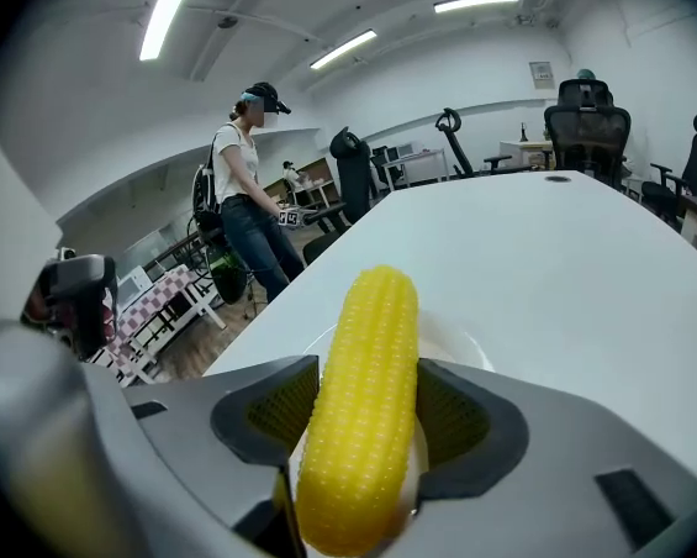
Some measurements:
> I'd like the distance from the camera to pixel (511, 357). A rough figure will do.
9cm.
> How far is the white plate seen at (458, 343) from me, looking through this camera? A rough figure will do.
12cm.
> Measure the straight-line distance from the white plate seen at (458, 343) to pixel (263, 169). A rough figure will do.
532cm.
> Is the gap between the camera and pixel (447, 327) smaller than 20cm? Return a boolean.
True
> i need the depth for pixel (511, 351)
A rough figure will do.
9cm.
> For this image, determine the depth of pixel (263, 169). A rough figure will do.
409cm.
